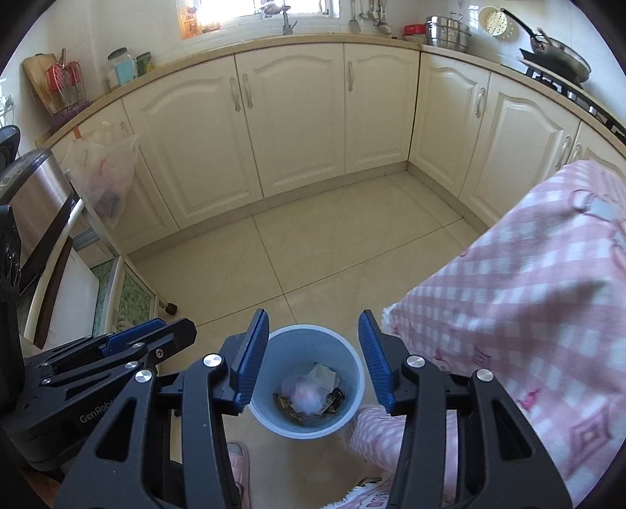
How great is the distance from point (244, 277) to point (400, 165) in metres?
1.062

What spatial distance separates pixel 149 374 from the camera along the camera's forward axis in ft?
0.207

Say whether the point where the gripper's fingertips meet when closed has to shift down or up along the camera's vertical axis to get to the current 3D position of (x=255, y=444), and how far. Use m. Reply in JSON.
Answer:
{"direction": "down", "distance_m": 0.517}

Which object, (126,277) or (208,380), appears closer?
(208,380)

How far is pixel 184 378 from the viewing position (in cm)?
6.5

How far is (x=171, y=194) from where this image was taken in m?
0.877

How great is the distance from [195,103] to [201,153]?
8.30 inches

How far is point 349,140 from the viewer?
1.045 metres

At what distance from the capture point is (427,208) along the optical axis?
3.656 ft

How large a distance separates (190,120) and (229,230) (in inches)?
21.54

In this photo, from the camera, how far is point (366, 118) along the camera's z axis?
3.198 ft

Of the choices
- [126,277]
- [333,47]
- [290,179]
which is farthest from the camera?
[290,179]

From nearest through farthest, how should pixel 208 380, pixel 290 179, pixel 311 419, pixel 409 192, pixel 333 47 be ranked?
pixel 208 380 < pixel 311 419 < pixel 333 47 < pixel 290 179 < pixel 409 192

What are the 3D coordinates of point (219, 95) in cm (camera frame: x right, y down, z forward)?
(-33.1, -56.6, 67.9)

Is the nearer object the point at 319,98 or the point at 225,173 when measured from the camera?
the point at 319,98

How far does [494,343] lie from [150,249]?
50.55 inches

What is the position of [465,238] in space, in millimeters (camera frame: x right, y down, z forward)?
(719, -76, 970)

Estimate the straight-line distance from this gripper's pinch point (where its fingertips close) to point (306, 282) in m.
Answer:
0.761

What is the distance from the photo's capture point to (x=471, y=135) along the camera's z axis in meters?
0.790

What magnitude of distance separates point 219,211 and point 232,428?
89.0 centimetres

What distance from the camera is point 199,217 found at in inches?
40.24

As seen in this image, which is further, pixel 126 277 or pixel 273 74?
pixel 273 74

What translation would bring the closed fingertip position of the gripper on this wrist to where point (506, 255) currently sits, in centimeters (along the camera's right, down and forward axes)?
(14.5, -3.6, 1.0)

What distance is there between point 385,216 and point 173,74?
3.505 ft

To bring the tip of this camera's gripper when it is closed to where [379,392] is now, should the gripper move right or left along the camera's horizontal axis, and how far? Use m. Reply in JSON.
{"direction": "right", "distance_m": 0.024}

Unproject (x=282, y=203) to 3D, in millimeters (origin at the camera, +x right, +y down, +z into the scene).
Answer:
(-148, -252, 1173)

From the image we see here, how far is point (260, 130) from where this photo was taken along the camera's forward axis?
2.789 feet
